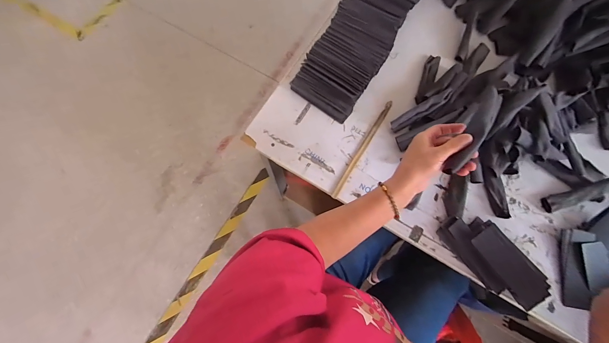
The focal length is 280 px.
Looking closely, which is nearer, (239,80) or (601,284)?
(601,284)

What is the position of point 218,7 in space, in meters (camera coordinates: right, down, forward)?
(-0.536, -1.018, 1.742)

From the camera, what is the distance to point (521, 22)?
0.69 metres

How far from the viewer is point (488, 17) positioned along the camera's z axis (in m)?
0.71

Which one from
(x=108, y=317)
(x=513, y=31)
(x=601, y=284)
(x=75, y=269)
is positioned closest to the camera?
(x=601, y=284)

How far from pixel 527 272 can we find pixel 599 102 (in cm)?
45.7

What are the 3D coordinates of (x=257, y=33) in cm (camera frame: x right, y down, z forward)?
(-27.4, -81.4, 164.9)

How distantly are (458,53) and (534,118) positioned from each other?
23.4 centimetres

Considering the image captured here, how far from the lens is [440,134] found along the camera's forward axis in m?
0.47

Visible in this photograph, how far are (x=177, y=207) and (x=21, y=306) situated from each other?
791 millimetres

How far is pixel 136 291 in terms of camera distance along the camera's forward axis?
1.25 m

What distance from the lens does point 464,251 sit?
1.806 ft

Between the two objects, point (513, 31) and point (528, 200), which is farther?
point (513, 31)

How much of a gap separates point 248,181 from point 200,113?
1.582 ft

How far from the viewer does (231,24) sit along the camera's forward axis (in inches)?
66.80

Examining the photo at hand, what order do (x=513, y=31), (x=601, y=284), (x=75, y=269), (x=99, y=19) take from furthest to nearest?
(x=99, y=19), (x=75, y=269), (x=513, y=31), (x=601, y=284)

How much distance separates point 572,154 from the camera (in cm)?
60.7

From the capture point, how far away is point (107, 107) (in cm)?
152.0

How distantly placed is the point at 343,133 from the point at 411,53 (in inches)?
11.49

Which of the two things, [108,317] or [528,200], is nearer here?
[528,200]

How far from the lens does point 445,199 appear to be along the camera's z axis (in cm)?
60.4

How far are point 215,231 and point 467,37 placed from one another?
124.4cm

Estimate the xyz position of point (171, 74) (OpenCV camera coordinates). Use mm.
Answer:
(-754, -551, 1597)
